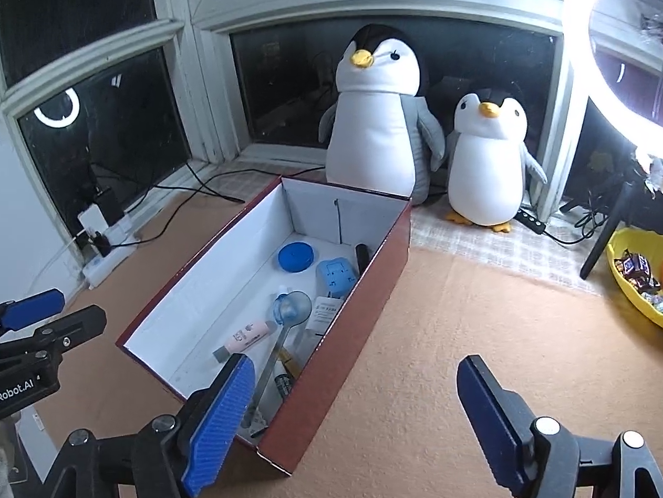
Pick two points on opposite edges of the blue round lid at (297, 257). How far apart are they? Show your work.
Actual size ≈ 5.3 cm
Edge pixels: (277, 257), (314, 257)
Size in the image = 314 − 277 = 37 px
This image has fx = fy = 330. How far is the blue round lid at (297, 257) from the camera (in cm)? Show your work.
Distance from the camera = focal length × actual size ÷ size in the image = 330 × 5.3 ÷ 37 = 47.3 cm
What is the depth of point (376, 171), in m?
0.467
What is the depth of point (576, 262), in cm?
42.3
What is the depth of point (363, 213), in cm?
41.8
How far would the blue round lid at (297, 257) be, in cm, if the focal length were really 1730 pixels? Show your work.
Distance from the camera = focal length × actual size ÷ size in the image = 1730 × 5.3 ÷ 37 = 247.8 cm
